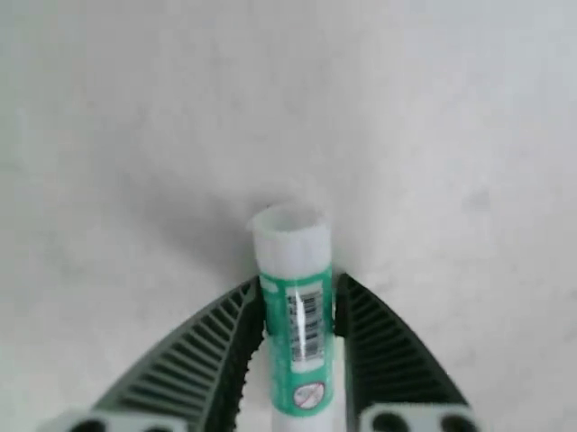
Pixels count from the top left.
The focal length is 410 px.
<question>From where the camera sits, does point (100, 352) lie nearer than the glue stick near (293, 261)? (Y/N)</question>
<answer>N</answer>
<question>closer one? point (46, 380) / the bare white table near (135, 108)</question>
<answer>the bare white table near (135, 108)</answer>
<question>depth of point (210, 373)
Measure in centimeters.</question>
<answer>approx. 9.0 centimeters</answer>
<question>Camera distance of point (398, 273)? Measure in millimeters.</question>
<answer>approx. 128 millimeters</answer>
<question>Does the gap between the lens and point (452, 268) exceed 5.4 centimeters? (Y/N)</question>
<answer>Y</answer>
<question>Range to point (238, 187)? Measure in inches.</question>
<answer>approx. 4.6 inches</answer>
